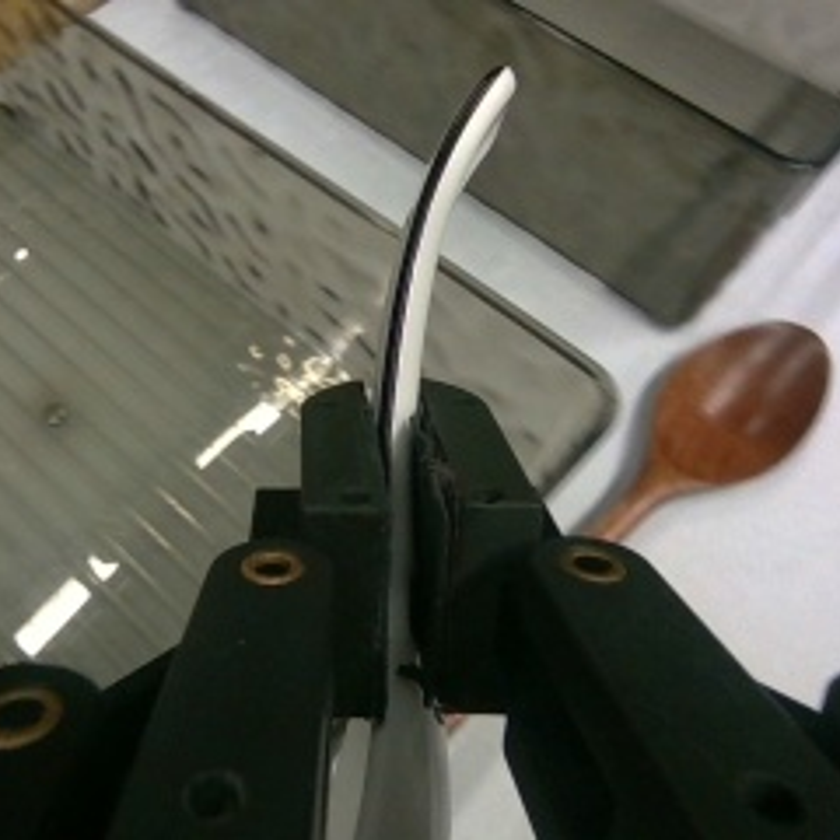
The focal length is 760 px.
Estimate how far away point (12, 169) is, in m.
0.283
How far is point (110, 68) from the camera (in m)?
0.222
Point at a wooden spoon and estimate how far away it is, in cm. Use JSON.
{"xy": [743, 386], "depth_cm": 23.2}
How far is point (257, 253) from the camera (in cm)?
23.9
